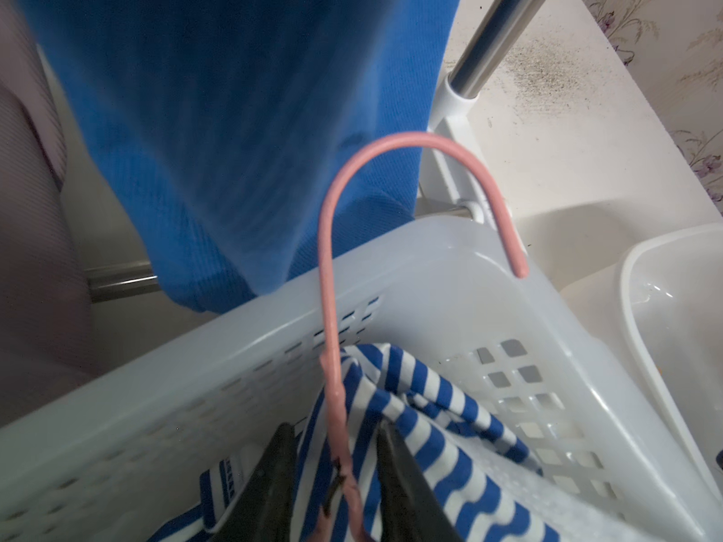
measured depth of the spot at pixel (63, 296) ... 0.117 m
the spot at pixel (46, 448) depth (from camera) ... 0.069 m
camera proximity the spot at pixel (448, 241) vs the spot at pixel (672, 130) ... the spot at pixel (448, 241)
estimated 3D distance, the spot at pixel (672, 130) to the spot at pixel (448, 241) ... 0.527 m
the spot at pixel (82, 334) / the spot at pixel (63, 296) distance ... 0.017 m
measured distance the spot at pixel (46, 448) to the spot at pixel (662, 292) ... 0.381 m
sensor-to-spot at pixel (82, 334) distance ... 0.122 m
